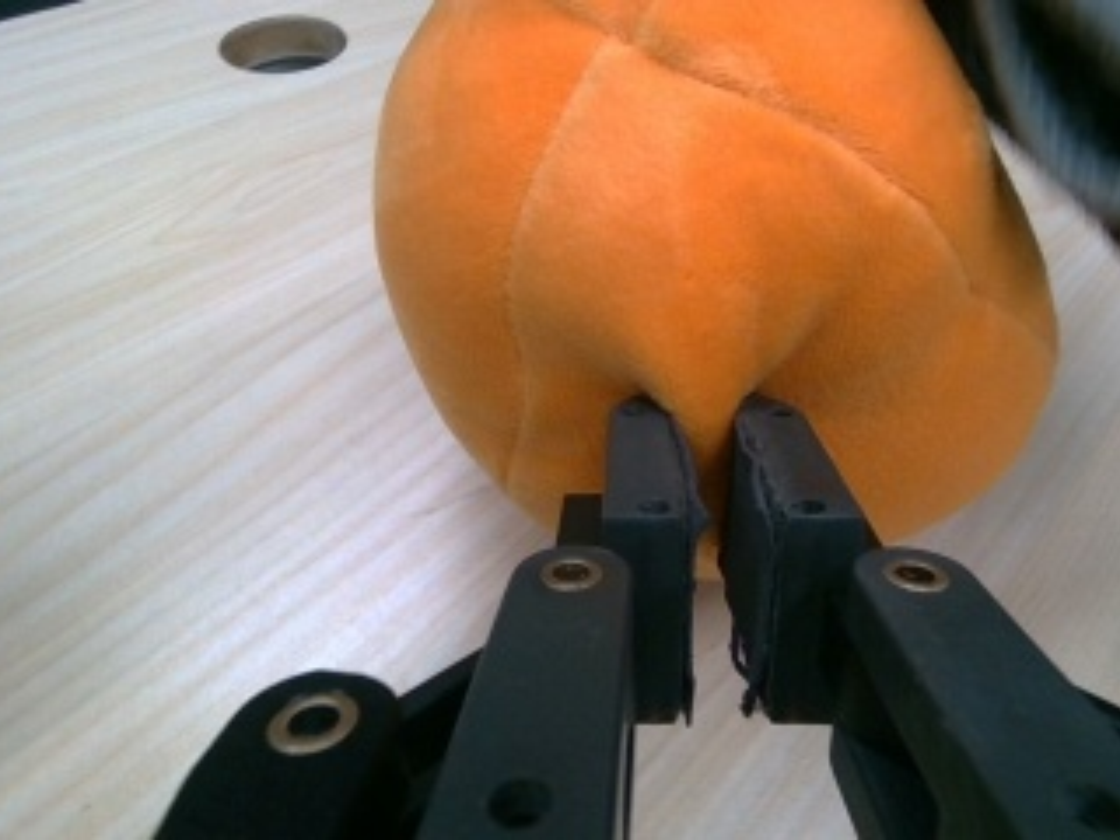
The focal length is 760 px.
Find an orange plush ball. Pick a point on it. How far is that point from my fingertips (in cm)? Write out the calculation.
Where the fingertips would meet: at (701, 470), depth ~ 11.4 cm
Orange plush ball: at (701, 229), depth ~ 8.8 cm
Forward = object depth - fingertip depth = 8.8 - 11.4 = -2.6 cm
Right of the fingertips ~ -0.2 cm
Down from the fingertips ~ -3.0 cm
Straight-line distance = sqrt(forward**2 + right**2 + down**2) = sqrt((-2.6)**2 + (-0.2)**2 + (-3.0)**2) = 4.0 cm
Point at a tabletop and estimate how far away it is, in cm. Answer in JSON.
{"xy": [120, 351], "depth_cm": 20.2}
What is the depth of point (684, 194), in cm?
8.5
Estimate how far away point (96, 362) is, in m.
0.199
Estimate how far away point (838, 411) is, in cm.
10.9
